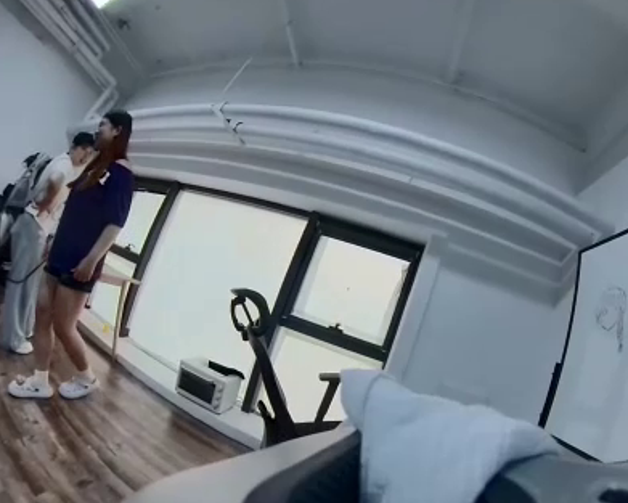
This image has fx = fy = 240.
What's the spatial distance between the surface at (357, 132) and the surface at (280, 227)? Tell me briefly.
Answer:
The 3D distance between the surface at (357, 132) and the surface at (280, 227) comes to 3.7 feet.
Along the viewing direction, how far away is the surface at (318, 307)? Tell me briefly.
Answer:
Measured from the camera, the surface at (318, 307) is 6.3 feet away.
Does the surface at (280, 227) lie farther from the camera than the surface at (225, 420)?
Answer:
yes
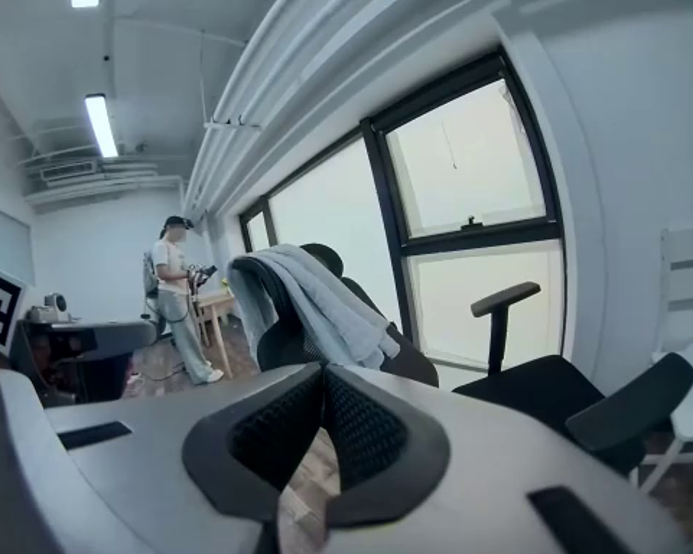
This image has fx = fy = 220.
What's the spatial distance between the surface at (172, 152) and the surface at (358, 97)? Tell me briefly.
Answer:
The 3D distance between the surface at (172, 152) and the surface at (358, 97) comes to 12.5 feet.
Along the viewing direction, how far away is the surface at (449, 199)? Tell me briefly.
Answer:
Measured from the camera, the surface at (449, 199) is 3.7 feet away.
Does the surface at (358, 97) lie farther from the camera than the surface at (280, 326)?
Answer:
yes
